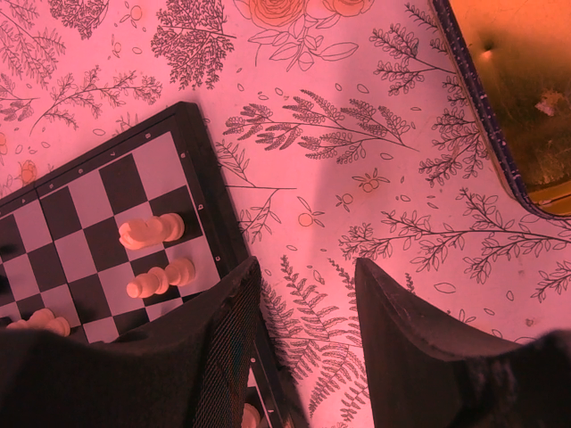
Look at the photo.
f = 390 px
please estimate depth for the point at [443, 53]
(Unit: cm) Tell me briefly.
Roughly 18.0 centimetres from the viewpoint.

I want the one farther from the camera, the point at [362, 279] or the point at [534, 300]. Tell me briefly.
That would be the point at [534, 300].

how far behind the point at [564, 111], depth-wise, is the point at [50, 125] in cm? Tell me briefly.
About 13.6 centimetres further away.

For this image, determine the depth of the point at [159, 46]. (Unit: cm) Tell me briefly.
24.7 centimetres or so.

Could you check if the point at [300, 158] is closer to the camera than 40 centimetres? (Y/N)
Y

